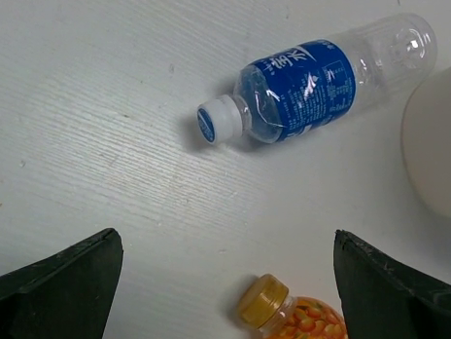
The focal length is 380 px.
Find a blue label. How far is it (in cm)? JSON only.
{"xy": [310, 77], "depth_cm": 26.5}
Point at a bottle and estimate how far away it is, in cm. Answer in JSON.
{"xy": [295, 90], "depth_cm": 26.3}
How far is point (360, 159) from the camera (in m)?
0.357
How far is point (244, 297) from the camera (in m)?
0.290
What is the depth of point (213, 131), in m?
0.258
